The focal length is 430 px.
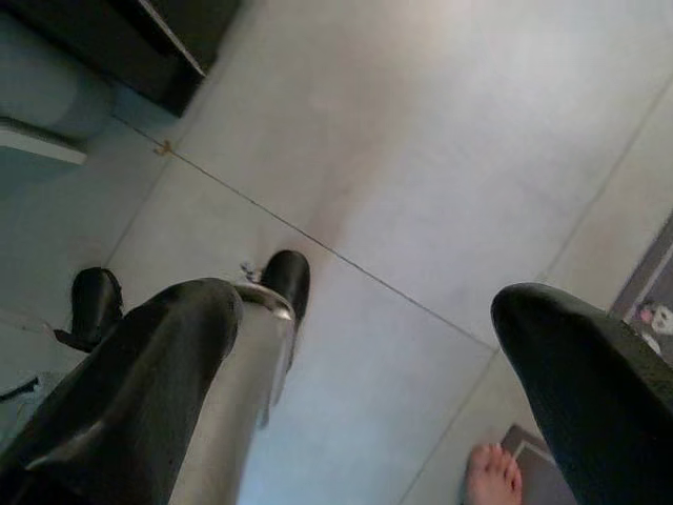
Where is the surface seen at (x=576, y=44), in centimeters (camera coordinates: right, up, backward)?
(36.6, 31.0, -63.7)

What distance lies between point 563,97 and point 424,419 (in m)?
0.539

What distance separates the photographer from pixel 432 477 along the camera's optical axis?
2.183 ft

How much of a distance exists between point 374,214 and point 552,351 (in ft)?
1.841

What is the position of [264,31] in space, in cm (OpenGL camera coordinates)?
(-10.4, 32.0, -62.0)

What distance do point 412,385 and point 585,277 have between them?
0.313m

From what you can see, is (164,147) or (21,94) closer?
(21,94)

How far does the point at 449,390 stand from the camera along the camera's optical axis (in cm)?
65.7

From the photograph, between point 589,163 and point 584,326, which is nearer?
point 584,326

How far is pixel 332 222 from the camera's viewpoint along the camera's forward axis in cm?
63.7

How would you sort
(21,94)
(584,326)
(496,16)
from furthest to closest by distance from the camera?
(496,16) > (21,94) > (584,326)

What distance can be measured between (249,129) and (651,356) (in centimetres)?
62.0

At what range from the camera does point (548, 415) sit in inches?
3.31

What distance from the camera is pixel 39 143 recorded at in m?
0.540

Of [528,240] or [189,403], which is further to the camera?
[528,240]

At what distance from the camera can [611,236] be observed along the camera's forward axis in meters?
0.654

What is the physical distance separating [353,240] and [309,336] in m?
0.161

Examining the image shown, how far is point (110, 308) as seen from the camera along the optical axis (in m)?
0.636

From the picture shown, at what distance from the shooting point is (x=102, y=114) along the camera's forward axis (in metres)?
0.605

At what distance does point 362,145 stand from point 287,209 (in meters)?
0.147

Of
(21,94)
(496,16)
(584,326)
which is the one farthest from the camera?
(496,16)

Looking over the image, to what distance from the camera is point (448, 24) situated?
2.053ft

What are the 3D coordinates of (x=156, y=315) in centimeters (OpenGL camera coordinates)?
(-3.2, -1.2, -7.4)
